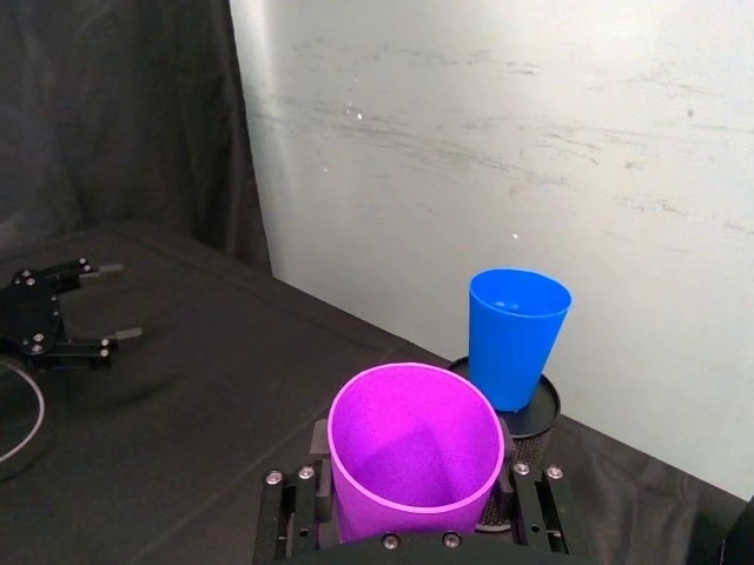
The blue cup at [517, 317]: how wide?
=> Approximately 0.052m
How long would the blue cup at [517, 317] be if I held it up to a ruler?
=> Approximately 0.094m
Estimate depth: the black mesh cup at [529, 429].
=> Approximately 0.297m
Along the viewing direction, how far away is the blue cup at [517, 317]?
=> Approximately 0.267m
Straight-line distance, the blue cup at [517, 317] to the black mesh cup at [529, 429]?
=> Approximately 0.082m
